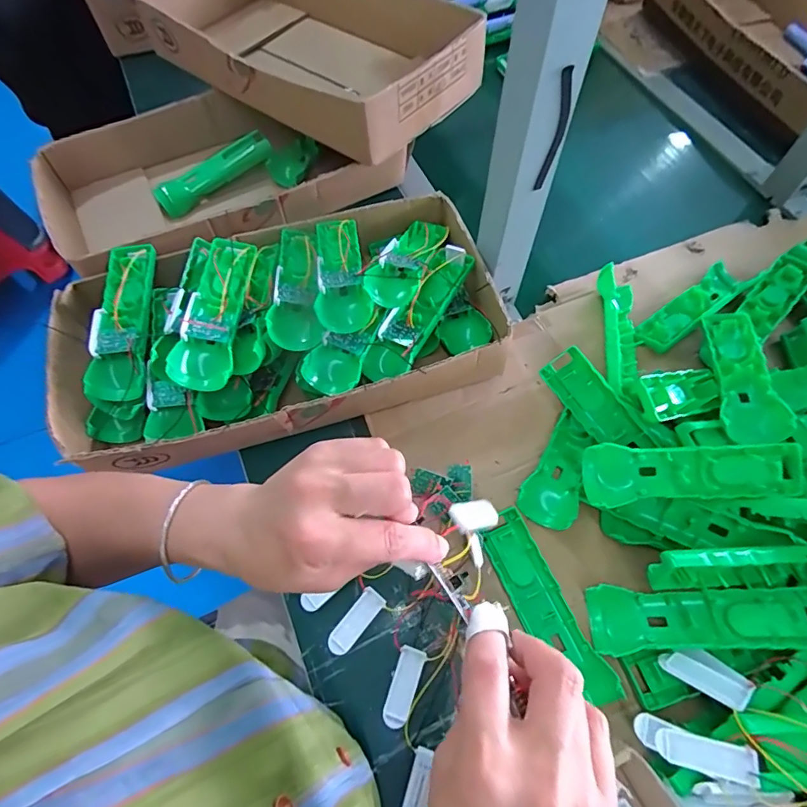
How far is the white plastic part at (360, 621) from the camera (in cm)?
41.2
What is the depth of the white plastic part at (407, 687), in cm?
38.9
